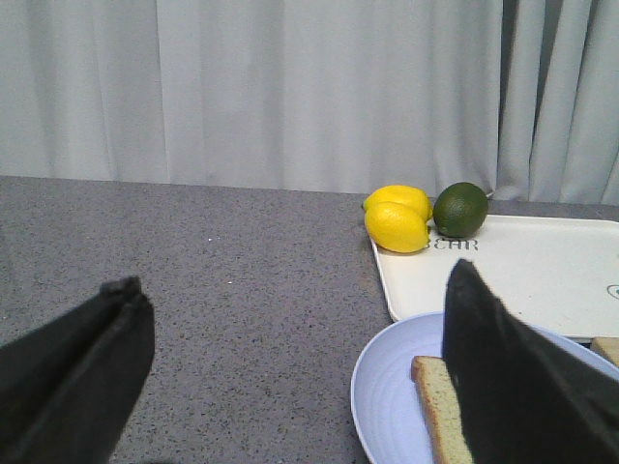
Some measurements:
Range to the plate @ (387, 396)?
Estimated at 14.6 inches.
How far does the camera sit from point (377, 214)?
The camera is 22.5 inches from point (377, 214).
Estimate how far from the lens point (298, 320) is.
Depth: 18.2 inches.
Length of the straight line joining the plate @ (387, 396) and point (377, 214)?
It's about 9.7 inches.
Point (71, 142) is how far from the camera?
29.2 inches, roughly.
